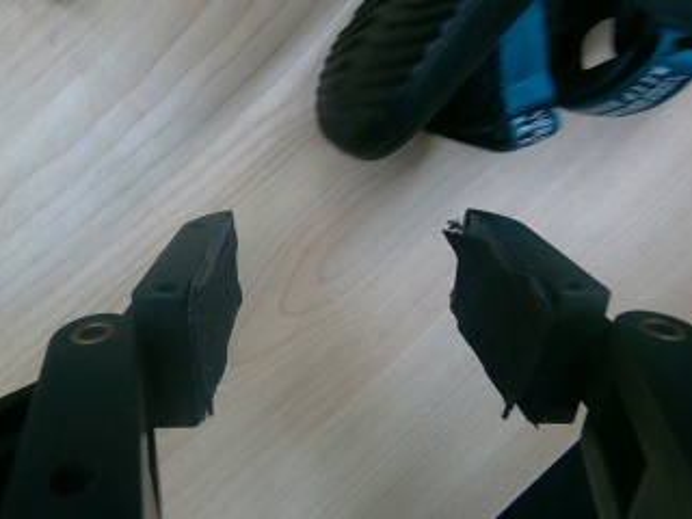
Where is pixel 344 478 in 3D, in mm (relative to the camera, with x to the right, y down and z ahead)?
(-1, 93, 198)

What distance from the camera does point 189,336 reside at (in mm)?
77

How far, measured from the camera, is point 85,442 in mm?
54

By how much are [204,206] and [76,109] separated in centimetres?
6.6

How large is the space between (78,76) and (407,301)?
0.543 ft

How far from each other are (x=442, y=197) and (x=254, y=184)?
0.260ft

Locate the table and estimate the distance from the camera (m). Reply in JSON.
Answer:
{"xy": [55, 139], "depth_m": 0.186}

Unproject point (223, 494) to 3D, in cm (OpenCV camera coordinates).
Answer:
(-5.2, 9.9, 19.4)

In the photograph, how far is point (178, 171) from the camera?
0.191 m

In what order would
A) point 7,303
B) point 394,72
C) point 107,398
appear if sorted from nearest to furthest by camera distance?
point 107,398 → point 394,72 → point 7,303

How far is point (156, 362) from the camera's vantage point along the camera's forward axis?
0.078m

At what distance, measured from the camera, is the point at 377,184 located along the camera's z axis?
199 millimetres

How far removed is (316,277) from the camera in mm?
197

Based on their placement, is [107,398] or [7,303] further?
[7,303]

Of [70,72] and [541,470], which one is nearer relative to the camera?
[70,72]

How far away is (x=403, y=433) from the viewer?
0.658ft

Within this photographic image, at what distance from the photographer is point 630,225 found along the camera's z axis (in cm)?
20.9

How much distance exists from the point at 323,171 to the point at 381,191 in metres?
0.026
